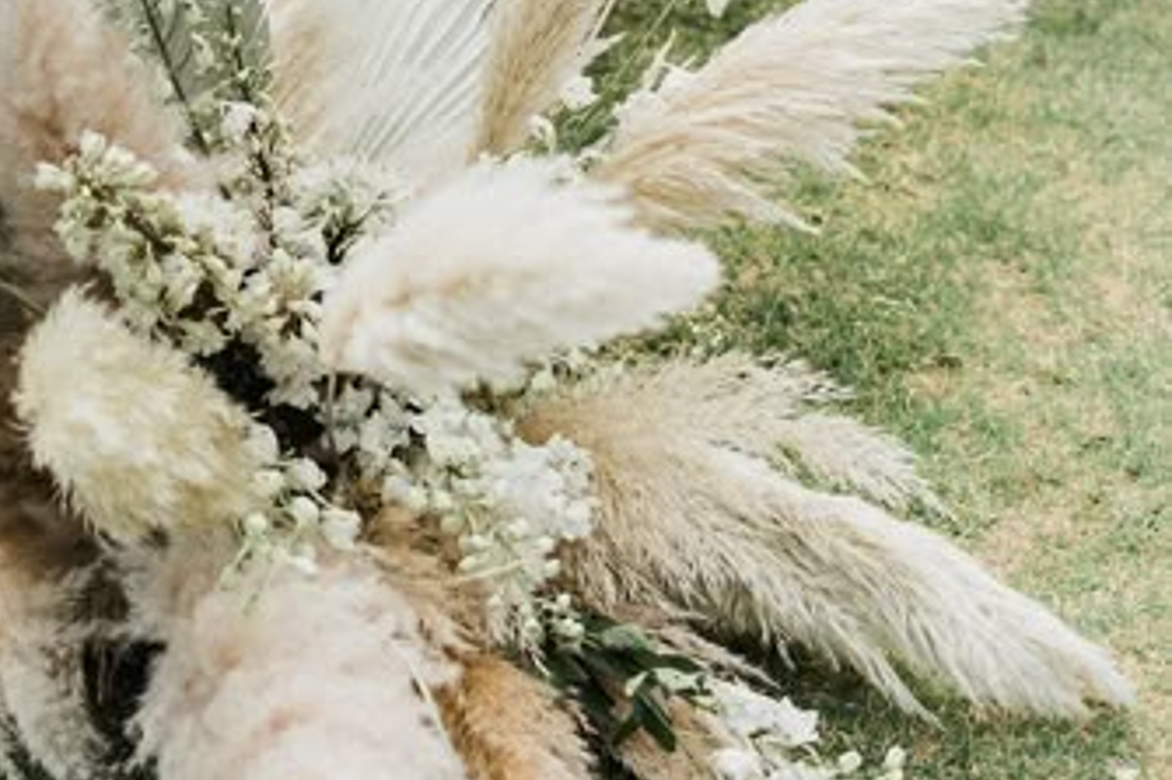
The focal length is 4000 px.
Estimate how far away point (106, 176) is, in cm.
285.6
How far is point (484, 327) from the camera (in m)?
2.54
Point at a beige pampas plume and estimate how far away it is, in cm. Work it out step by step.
Position in the image: (802, 561)
Endpoints: (523, 421), (1124, 701)
Size in the image = √((1124 − 523)² + (701 − 421)²) = 663 px
Physical size ≈ 50.8 cm
Distance = focal length × physical size ÷ size in the image = 4000 × 50.8 ÷ 663 = 306.5 cm
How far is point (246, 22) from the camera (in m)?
3.00
